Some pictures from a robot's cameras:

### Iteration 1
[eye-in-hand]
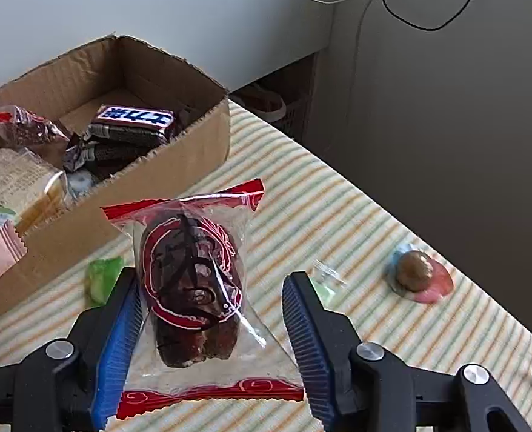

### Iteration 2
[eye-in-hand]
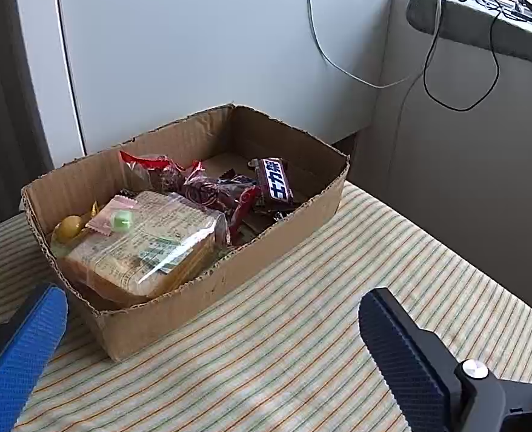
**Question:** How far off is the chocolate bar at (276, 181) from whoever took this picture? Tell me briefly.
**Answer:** Estimated at 33.0cm.

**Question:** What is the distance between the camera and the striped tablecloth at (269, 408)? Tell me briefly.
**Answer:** It's about 22.2cm away.

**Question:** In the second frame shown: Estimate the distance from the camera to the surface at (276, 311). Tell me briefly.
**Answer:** 28.5cm or so.

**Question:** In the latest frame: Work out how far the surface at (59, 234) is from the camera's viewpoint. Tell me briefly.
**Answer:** Approximately 29.5cm.

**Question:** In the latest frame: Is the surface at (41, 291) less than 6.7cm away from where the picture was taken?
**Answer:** no

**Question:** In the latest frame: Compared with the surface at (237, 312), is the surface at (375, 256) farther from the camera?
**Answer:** yes

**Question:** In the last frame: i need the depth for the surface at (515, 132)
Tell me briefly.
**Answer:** It's roughly 55.4cm from the lens.

